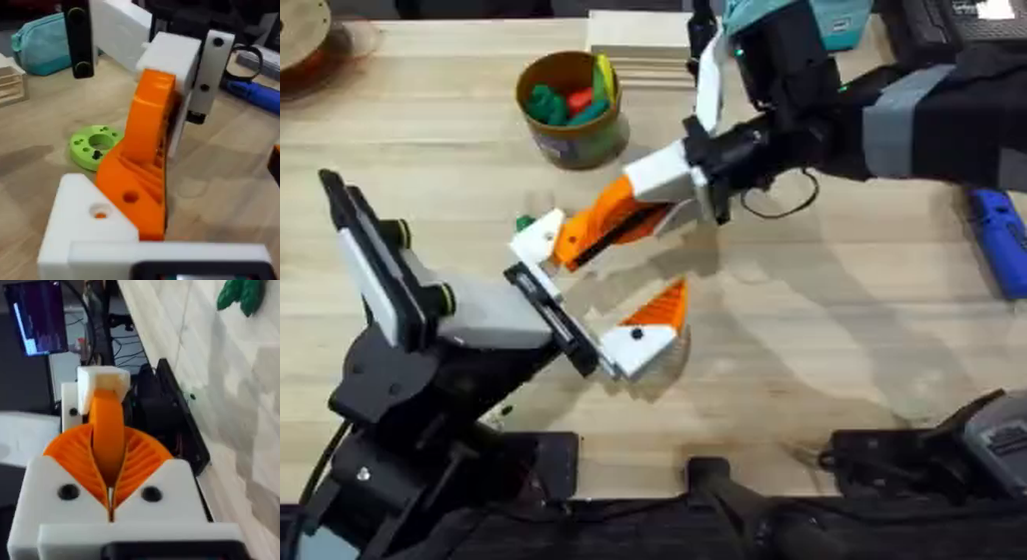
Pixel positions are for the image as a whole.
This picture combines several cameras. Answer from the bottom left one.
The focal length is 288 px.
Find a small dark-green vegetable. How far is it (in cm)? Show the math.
Pixel: (245, 288)
Edge pixels: (218, 293), (262, 297)
Span in the image = √((262 - 218)² + (297 - 293)²) = 44 px
True span ≈ 3.9 cm
Depth = focal length × true span / span in the image = 288 × 3.9 / 44 = 25.5 cm
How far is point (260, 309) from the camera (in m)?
0.27
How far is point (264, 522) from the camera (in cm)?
30.2
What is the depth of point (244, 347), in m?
0.30
